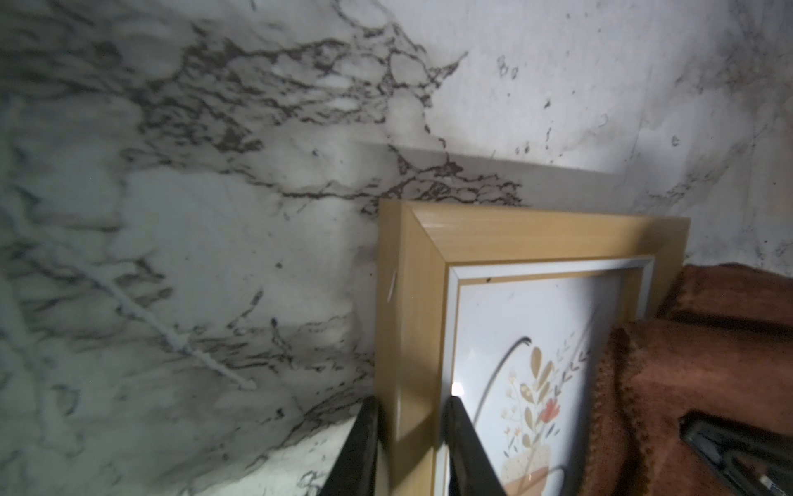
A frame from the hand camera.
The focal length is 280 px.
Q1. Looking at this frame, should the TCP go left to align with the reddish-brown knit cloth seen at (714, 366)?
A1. No.

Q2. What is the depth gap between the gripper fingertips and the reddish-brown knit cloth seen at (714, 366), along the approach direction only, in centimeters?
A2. Around 1.3 cm.

